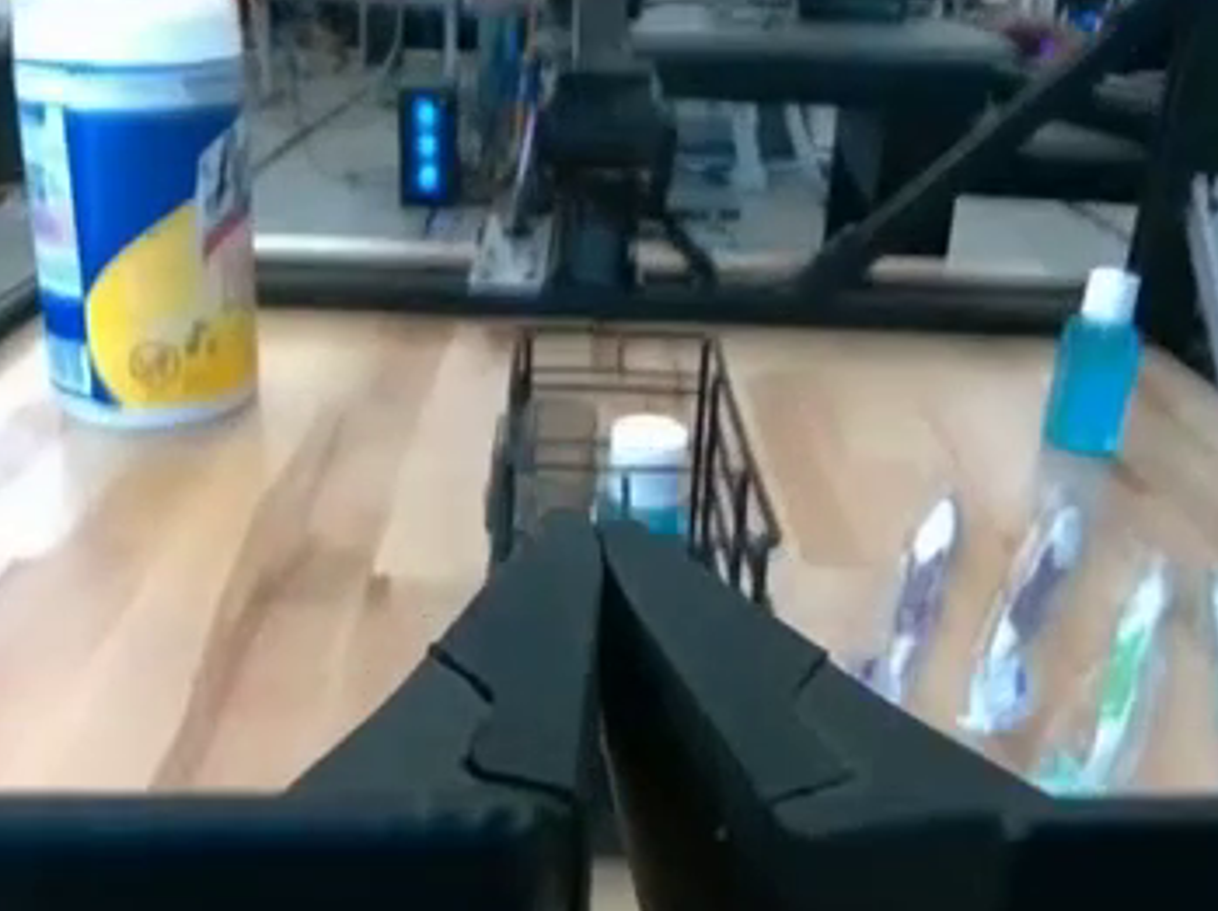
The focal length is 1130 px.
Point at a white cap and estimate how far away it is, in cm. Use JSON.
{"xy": [82, 22], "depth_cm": 54.9}
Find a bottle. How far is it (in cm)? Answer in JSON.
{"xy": [1097, 354], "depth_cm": 63.1}
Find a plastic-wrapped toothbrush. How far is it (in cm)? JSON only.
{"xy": [926, 560], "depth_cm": 53.4}
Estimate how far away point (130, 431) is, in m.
0.65
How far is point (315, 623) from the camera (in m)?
0.48
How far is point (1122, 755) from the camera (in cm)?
41.5
